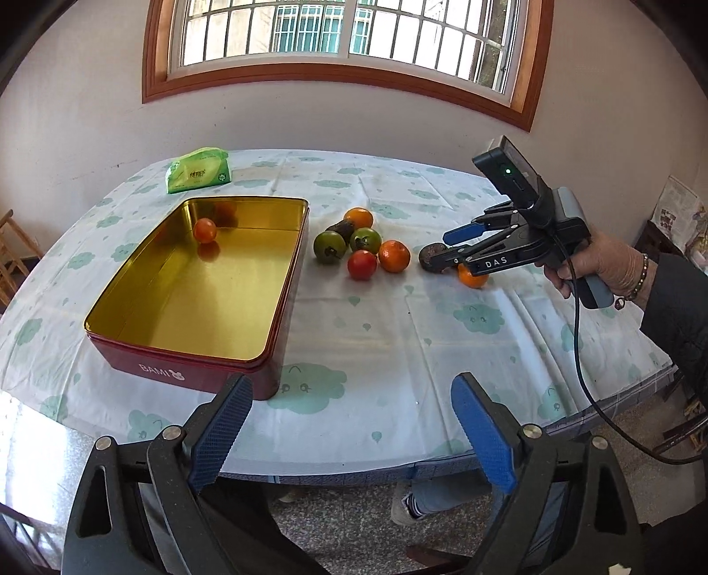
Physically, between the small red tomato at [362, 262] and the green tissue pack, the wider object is the green tissue pack.
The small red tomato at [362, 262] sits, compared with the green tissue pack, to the right in the photo.
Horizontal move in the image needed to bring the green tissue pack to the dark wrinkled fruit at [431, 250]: right.
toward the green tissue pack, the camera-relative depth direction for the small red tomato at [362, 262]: farther
